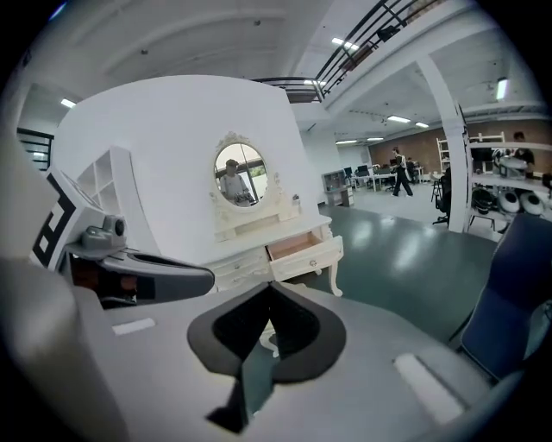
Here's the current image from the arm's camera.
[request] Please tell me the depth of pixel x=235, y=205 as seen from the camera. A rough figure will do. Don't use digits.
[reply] one thousand one hundred thirteen millimetres
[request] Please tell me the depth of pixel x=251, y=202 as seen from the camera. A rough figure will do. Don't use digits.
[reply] one thousand one hundred thirty-nine millimetres
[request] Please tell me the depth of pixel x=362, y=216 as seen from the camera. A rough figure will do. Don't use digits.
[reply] two thousand six hundred two millimetres
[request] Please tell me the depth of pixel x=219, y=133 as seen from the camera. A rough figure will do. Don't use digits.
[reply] nine hundred fifty-four millimetres
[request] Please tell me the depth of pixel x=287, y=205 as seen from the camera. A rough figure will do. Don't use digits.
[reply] one thousand one hundred eighty-six millimetres
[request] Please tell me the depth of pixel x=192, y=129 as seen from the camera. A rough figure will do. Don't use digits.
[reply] eight hundred ninety-eight millimetres
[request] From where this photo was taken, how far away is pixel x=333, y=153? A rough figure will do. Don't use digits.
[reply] four thousand two hundred twenty-two millimetres
